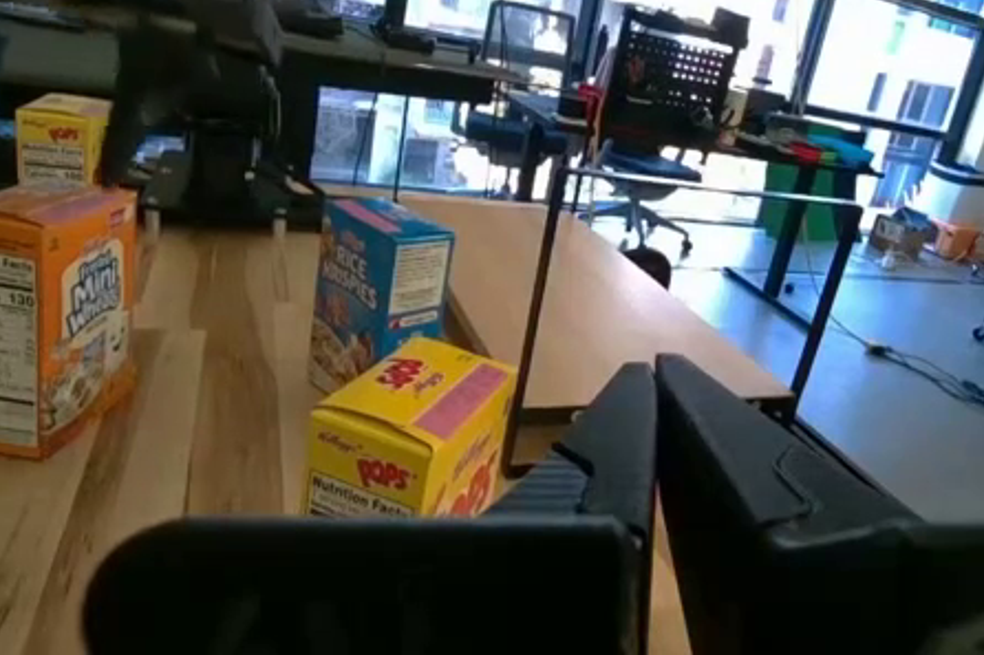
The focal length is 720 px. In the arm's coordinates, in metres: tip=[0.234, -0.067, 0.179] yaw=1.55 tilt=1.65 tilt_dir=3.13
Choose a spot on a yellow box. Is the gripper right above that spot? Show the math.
Yellow box: pixel (409, 426)
Going straight down, the gripper lands: below the picture
Error right in the picture ≈ -0.052 m
Error up in the picture ≈ 0.098 m
Picture right, in the arm's axes = (cos(yaw), sin(yaw)) = (cos(1.55), sin(1.55)) = (0.021, 1.000)
Picture up, in the arm's axes = (-sin(yaw), cos(yaw)) = (-1.000, 0.021)
Move = error right * picture right + error up * picture up = -0.052 * (0.021, 1.000) + 0.098 * (-1.000, 0.021) = (-0.099, -0.050) m
Goal = tip + move = (0.234, -0.067) + (-0.099, -0.050) = (0.135, -0.117) m
Length of the move = sqrt((-0.099)^2 + (-0.050)^2) = 0.111 m
Lined up (within 0.02 m)? 0.111 >= 0.02, so no
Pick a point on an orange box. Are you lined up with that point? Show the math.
Orange box: pixel (36, 239)
Going straight down, the gripper lands: below the picture
Error right in the picture ≈ -0.239 m
Error up in the picture ≈ 0.198 m
Picture right, in the arm's axes = (cos(yaw), sin(yaw)) = (cos(1.55), sin(1.55)) = (0.021, 1.000)
Picture up, in the arm's axes = (-sin(yaw), cos(yaw)) = (-1.000, 0.021)
Move = error right * picture right + error up * picture up = -0.239 * (0.021, 1.000) + 0.198 * (-1.000, 0.021) = (-0.203, -0.235) m
Goal = tip + move = (0.234, -0.067) + (-0.203, -0.235) = (0.031, -0.302) m
Length of the move = sqrt((-0.203)^2 + (-0.235)^2) = 0.311 m
Lined up (within 0.02 m)? 0.311 >= 0.02, so no
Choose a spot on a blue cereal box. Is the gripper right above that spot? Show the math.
Blue cereal box: pixel (384, 259)
Going straight down, the gripper lands: below the picture
Error right in the picture ≈ -0.108 m
Error up in the picture ≈ 0.279 m
Picture right, in the arm's axes = (cos(yaw), sin(yaw)) = (cos(1.55), sin(1.55)) = (0.021, 1.000)
Picture up, in the arm's axes = (-sin(yaw), cos(yaw)) = (-1.000, 0.021)
Move = error right * picture right + error up * picture up = -0.108 * (0.021, 1.000) + 0.279 * (-1.000, 0.021) = (-0.281, -0.102) m
Goal = tip + move = (0.234, -0.067) + (-0.281, -0.102) = (-0.047, -0.169) m
Length of the move = sqrt((-0.281)^2 + (-0.102)^2) = 0.299 m
Lined up (within 0.02 m)? 0.299 >= 0.02, so no
